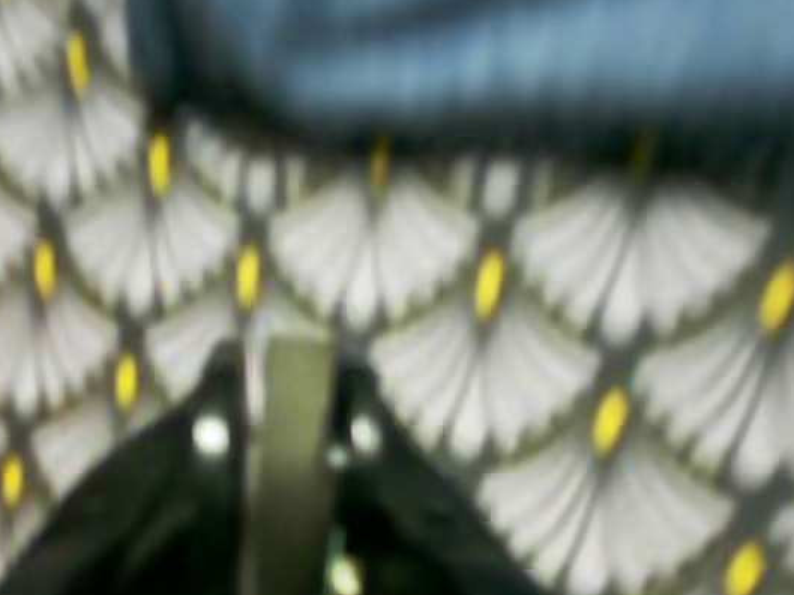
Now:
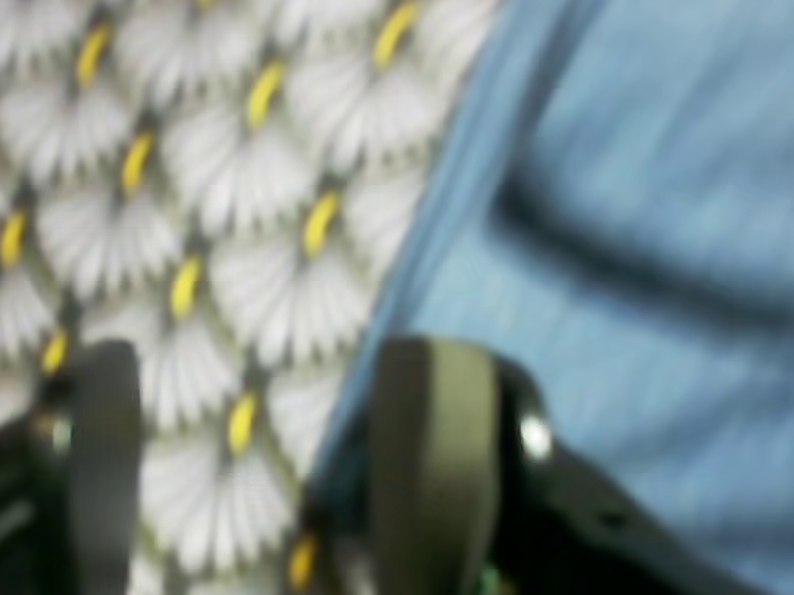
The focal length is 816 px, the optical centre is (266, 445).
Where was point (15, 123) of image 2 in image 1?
out of view
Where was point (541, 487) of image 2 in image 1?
on the gripper
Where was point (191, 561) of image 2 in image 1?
[52, 199]
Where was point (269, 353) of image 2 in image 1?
out of view
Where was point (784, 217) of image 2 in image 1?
out of view
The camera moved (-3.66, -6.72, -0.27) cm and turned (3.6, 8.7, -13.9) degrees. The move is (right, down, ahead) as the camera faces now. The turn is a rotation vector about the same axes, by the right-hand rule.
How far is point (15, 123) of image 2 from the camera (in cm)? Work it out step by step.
Match in image 1: out of view, so can't triangulate
Depth by eye ≈ 16.7 cm
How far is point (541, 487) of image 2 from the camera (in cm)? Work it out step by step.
Match in image 1: it moves with the camera, so can't triangulate
Depth by eye ≈ 8.6 cm
